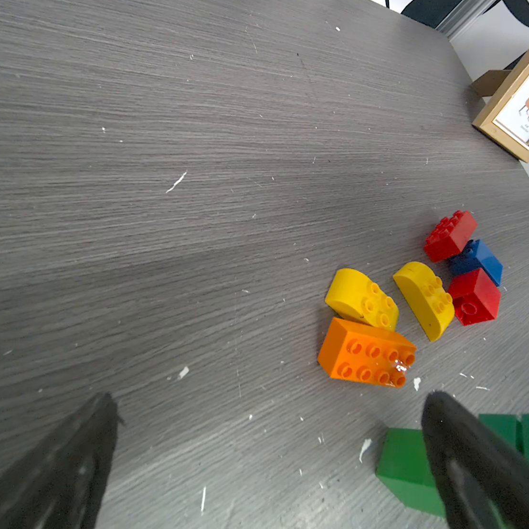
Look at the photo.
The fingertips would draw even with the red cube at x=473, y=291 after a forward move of 180 mm.
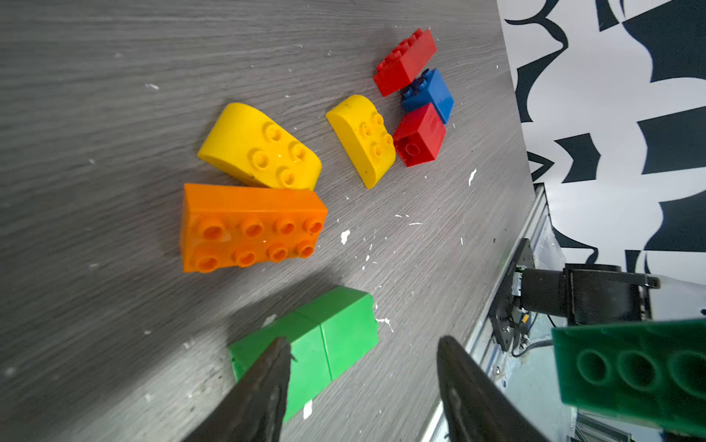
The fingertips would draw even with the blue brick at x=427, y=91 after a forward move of 179 mm.
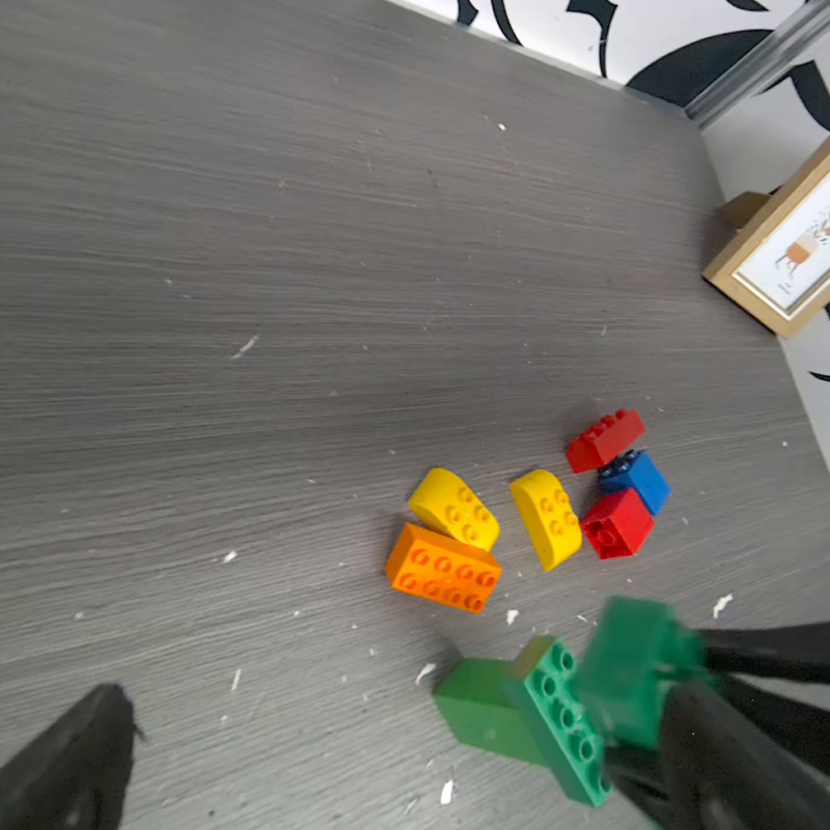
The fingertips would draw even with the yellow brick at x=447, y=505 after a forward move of 226 mm.
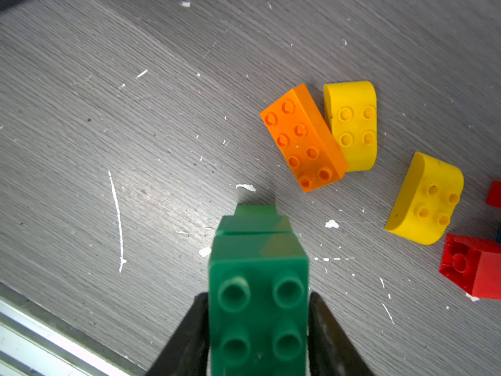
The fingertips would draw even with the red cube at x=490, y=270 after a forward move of 57 mm.
